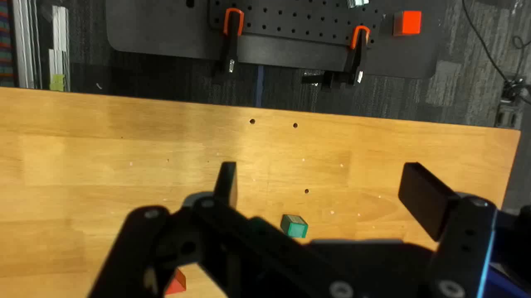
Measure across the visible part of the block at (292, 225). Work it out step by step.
Actual size ≈ 5.3 cm
Opposite edges: (280, 224), (307, 227)
Apparent size = √((307 − 280)² + (227 − 224)²) = 27 px
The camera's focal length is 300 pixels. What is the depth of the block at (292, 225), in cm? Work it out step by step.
Depth = focal length × actual size / apparent size = 300 × 5.3 / 27 = 58.9 cm
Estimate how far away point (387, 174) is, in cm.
63.2
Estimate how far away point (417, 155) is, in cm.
64.4
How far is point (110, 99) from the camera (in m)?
0.472
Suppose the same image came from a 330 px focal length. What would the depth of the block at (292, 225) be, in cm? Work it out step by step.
Depth = focal length × actual size / apparent size = 330 × 5.3 / 27 = 64.8 cm
